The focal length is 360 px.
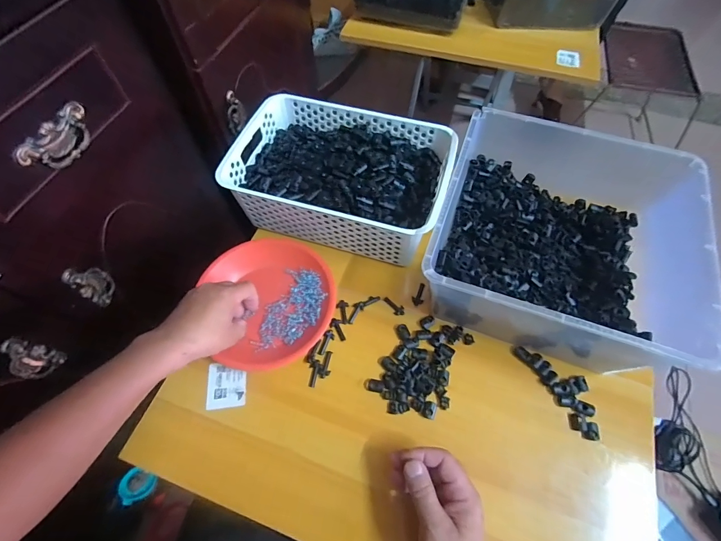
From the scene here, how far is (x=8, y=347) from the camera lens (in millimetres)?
412

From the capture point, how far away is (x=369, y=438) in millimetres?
432

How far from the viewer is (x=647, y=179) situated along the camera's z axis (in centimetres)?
54.0

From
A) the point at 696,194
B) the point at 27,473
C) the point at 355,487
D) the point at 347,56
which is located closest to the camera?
the point at 27,473

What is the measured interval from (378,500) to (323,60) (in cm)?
172.1

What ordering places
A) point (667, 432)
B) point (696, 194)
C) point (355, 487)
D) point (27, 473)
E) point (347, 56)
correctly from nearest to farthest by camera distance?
point (27, 473) < point (355, 487) < point (696, 194) < point (667, 432) < point (347, 56)

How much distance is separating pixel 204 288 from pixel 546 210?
0.52 metres

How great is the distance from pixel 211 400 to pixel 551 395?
43.3 cm

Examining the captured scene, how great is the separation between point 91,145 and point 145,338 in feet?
0.80

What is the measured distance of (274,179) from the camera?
54.3 cm

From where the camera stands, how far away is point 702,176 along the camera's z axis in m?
0.46

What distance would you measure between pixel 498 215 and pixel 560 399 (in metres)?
0.27

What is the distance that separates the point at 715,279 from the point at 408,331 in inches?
13.63

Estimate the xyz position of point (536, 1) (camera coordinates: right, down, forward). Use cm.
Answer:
(42.6, -65.1, 86.6)

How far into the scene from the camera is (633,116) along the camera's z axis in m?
1.55

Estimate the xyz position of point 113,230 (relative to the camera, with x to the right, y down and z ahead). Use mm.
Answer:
(-403, -65, 582)

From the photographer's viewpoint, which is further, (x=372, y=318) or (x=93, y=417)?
(x=372, y=318)

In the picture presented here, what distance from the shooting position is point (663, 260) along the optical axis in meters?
0.48

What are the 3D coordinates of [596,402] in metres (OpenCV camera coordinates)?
(0.320, 0.179, 0.483)

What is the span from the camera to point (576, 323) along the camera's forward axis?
0.36 m

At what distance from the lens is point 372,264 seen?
0.55 m

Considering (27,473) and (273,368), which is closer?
(27,473)

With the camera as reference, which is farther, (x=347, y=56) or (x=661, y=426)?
(x=347, y=56)
